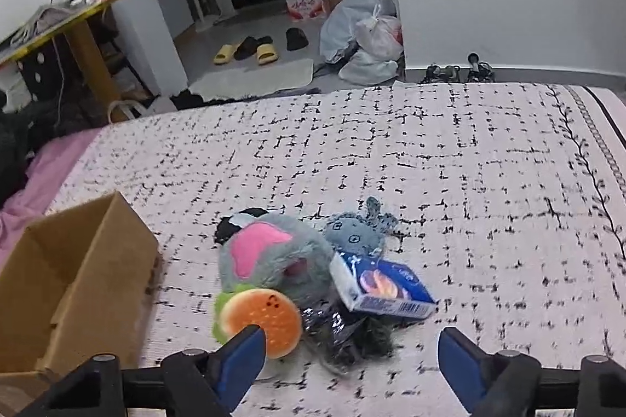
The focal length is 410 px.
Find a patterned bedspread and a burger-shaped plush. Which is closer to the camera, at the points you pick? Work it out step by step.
Patterned bedspread: pixel (553, 236), depth ≈ 34.6 cm
Burger-shaped plush: pixel (243, 307), depth ≈ 26.0 cm
Compare the depths: 26.0 < 34.6
Closer to the camera: burger-shaped plush
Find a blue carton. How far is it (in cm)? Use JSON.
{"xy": [371, 285], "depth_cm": 28.3}
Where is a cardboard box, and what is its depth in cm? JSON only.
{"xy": [100, 260], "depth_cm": 29.1}
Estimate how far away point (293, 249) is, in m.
0.293
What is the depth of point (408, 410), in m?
0.266
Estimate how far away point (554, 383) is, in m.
0.081
